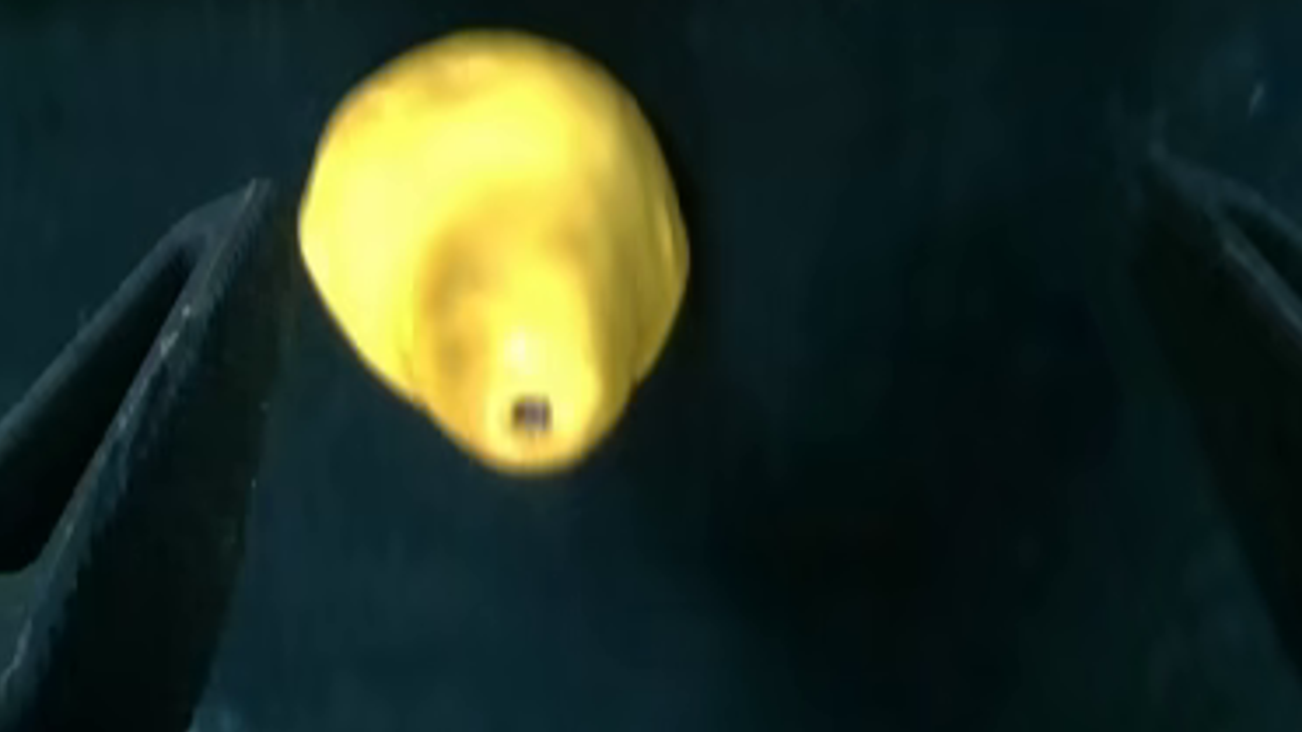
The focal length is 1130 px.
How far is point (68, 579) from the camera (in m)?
0.075
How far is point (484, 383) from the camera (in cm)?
16.7
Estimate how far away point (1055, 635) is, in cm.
26.6
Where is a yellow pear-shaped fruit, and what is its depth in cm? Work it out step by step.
Position in the image: (491, 225)
Edges: (384, 375), (622, 91)
Span in pixels = √((622 − 384)² + (375 − 91)²) = 371 px
Physical span ≈ 6.3 cm
Depth = focal length × physical span ÷ span in pixels = 1130 × 6.3 ÷ 371 = 19.2 cm
